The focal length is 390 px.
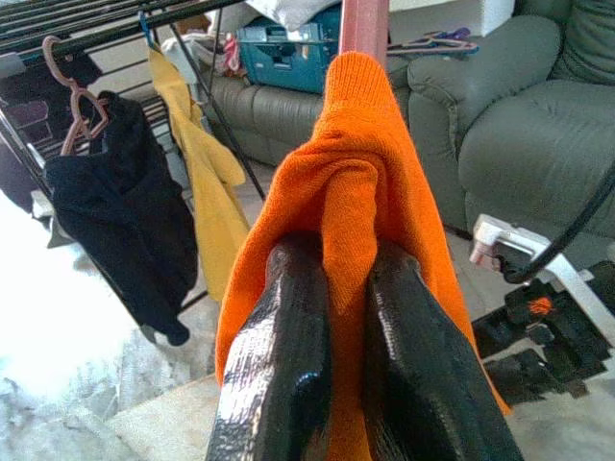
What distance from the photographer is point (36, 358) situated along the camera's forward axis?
1208 mm

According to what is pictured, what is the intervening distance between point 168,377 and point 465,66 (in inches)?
44.75

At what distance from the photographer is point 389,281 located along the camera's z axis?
0.228ft

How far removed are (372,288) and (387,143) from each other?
0.029 meters

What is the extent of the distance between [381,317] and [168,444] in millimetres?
1049

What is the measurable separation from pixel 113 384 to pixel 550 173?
4.112ft

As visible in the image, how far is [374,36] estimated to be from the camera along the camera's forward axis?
4.49 inches

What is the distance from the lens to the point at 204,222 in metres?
0.703

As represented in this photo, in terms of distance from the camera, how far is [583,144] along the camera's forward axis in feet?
2.747

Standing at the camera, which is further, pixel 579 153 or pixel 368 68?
pixel 579 153

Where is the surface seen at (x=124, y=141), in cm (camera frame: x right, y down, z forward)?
(-30.4, -14.2, 62.9)

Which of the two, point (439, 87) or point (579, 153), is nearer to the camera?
point (579, 153)

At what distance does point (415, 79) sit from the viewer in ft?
3.446

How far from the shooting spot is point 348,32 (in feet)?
0.385

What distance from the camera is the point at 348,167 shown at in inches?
2.99

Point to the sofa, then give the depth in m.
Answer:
(518, 125), 0.924 m

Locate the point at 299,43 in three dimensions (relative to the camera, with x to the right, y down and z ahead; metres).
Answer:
(-0.039, -0.640, 1.335)

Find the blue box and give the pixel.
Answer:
(282, 57)

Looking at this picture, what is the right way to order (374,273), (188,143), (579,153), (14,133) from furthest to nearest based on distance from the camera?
1. (14,133)
2. (579,153)
3. (188,143)
4. (374,273)
